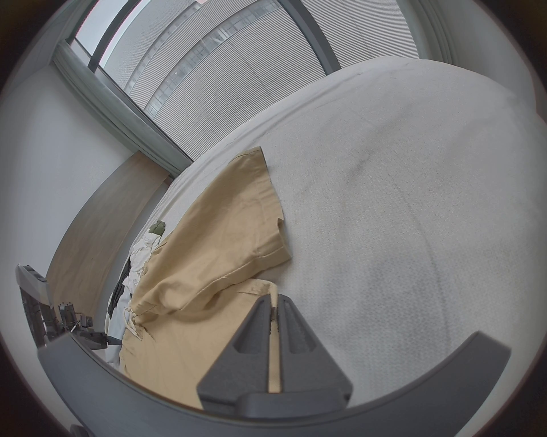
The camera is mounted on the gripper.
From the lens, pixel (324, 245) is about 0.114 m away.
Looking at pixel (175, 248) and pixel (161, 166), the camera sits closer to pixel (175, 248).
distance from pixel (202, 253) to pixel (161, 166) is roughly 1.443 m
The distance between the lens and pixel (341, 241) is 0.107 m.
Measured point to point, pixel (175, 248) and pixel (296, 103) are 0.582 m apart.
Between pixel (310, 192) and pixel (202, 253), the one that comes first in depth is pixel (310, 192).
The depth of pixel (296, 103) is 0.451 m.
